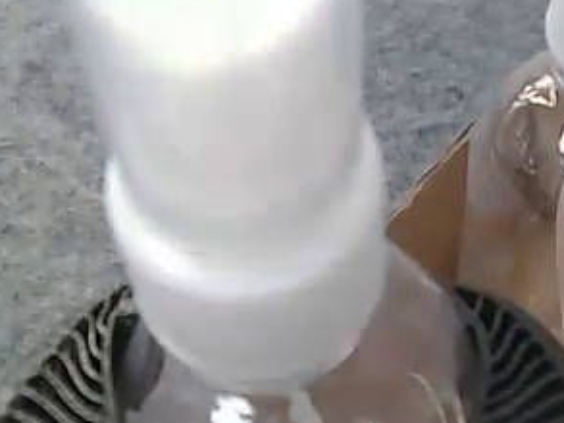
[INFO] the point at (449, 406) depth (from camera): 11.0 centimetres
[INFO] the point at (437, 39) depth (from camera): 30.7 centimetres
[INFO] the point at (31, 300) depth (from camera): 24.8 centimetres
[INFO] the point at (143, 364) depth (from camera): 11.0 centimetres
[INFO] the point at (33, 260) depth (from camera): 25.7 centimetres
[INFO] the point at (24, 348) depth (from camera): 23.8 centimetres
